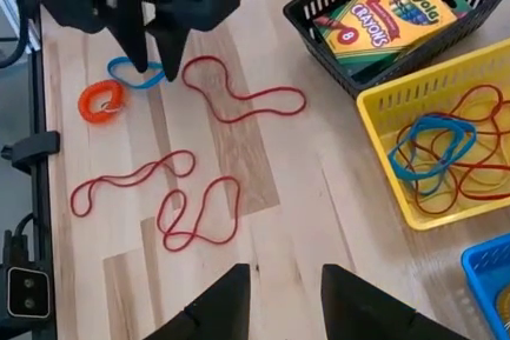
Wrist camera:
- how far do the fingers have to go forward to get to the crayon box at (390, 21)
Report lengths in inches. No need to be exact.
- Close to 10 in.
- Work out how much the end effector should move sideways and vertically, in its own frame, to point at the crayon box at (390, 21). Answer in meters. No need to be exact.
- It's 0.11 m to the right and 0.09 m up.
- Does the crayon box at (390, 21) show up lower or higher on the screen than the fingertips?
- The crayon box at (390, 21) is higher in the camera image.
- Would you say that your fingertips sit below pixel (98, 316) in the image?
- No.
